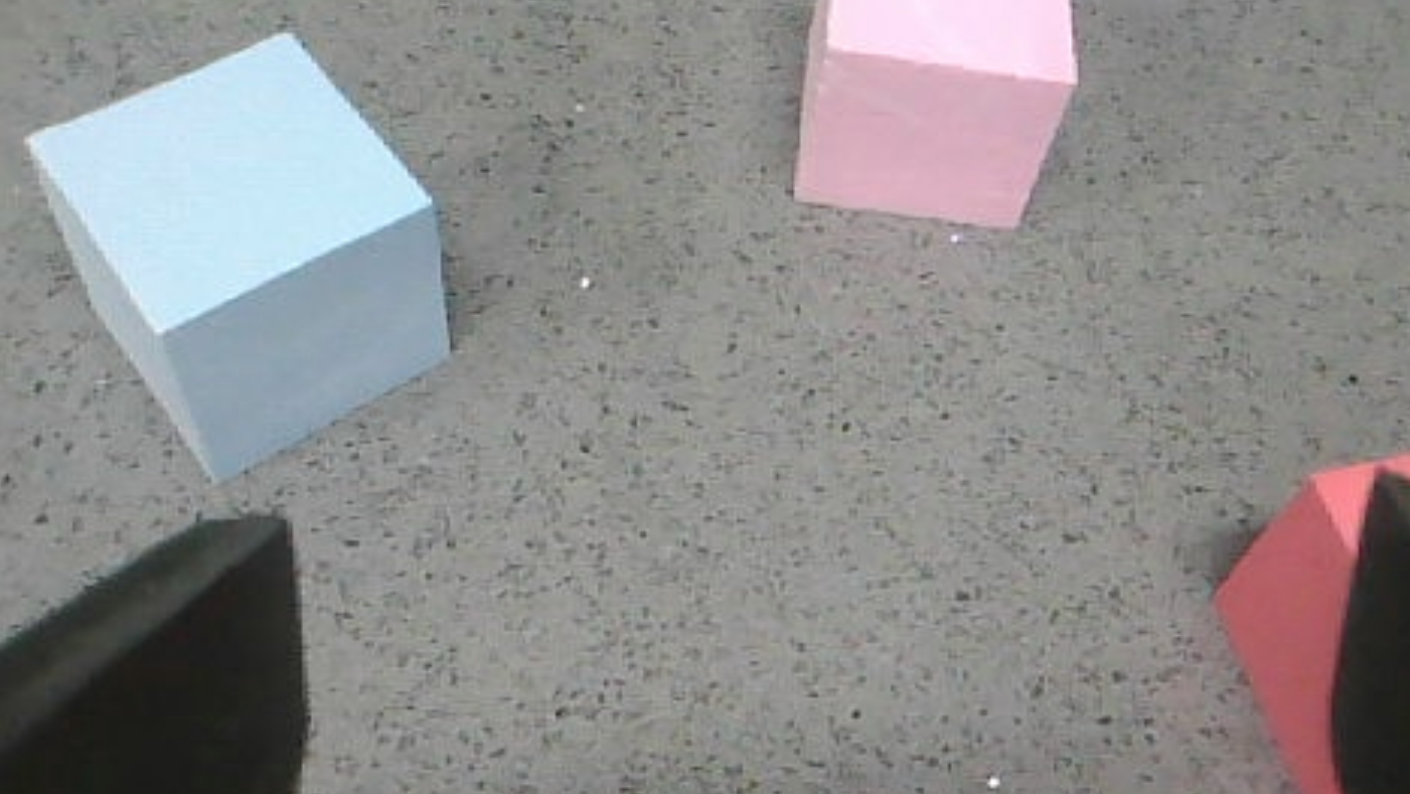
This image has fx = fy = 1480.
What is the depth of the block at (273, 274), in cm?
32.3
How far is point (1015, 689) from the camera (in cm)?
32.9
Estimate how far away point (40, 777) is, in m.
0.070
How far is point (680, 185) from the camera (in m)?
0.402
